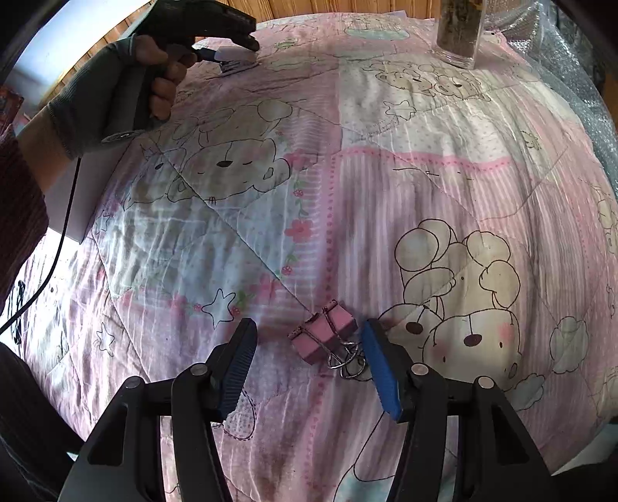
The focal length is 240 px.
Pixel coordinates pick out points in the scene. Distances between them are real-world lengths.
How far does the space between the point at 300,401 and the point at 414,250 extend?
0.106m

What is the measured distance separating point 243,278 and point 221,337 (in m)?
0.038

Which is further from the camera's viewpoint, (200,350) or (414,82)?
(414,82)

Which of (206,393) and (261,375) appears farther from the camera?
(261,375)

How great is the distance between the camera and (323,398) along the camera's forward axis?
111mm

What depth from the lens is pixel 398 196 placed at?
139 millimetres

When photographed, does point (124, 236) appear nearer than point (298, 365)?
No

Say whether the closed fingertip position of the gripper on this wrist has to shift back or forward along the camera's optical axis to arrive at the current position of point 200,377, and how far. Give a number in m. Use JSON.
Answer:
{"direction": "back", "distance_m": 0.060}

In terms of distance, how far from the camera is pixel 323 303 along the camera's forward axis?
12.7cm

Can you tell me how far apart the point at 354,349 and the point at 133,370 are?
0.162 m

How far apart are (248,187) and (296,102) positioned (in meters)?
0.104

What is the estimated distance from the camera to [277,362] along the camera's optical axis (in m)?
0.120

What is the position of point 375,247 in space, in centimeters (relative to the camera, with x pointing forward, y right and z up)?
(13.2, 3.8, 0.8)

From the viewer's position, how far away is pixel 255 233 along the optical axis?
0.147 m

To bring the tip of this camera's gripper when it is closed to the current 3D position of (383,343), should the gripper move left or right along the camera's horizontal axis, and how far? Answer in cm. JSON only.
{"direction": "right", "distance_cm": 3.0}

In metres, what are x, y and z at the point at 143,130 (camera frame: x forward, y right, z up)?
(0.142, -0.139, 0.111)

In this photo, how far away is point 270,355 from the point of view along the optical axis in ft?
0.400

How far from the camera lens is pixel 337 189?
0.483ft

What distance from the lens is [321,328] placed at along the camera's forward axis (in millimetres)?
115

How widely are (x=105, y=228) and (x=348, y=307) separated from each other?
24.8 centimetres

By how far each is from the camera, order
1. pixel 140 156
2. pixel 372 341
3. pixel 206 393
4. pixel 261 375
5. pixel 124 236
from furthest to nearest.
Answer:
pixel 140 156, pixel 124 236, pixel 261 375, pixel 372 341, pixel 206 393

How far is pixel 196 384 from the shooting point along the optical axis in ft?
0.215

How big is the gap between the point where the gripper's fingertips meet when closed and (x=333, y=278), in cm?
3.0

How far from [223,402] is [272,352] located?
0.188 feet

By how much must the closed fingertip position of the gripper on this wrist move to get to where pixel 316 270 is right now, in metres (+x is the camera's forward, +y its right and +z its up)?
(0.004, 0.003, 0.032)

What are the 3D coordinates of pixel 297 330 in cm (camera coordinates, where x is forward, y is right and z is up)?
(11.9, -0.6, -3.6)

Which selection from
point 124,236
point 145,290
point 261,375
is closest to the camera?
point 261,375
